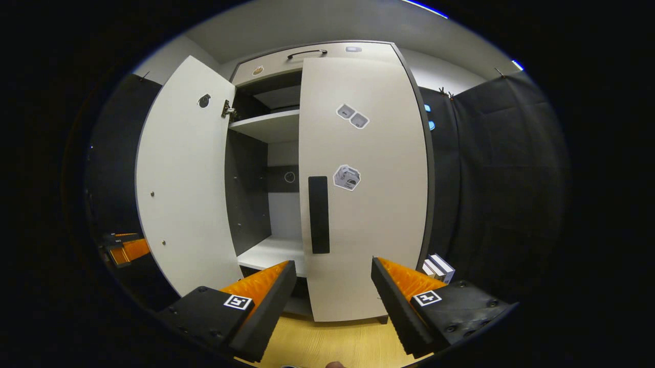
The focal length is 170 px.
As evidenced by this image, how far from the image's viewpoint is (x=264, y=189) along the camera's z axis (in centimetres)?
61.6

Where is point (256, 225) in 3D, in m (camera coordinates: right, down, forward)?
(-0.260, 0.152, 0.536)

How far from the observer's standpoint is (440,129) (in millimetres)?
828

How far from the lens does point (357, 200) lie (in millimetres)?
287

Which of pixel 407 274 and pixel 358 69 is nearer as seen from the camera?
pixel 407 274

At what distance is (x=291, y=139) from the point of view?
2.007 feet

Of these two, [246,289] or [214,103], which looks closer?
[246,289]

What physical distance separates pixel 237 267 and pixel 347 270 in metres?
0.320

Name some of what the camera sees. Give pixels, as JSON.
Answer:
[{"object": "cabinet", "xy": [331, 60]}, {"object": "table", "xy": [327, 342]}]

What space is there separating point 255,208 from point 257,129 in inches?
12.23

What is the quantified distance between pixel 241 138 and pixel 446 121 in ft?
3.929

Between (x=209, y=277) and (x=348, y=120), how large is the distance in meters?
0.498

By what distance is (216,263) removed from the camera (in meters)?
0.293

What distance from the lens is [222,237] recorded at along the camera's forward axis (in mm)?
342

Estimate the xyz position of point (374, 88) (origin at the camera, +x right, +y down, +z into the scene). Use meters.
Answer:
(0.095, -0.235, 0.273)

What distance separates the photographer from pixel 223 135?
35.0cm

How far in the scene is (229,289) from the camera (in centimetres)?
7.7

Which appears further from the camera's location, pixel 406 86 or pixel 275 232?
pixel 275 232
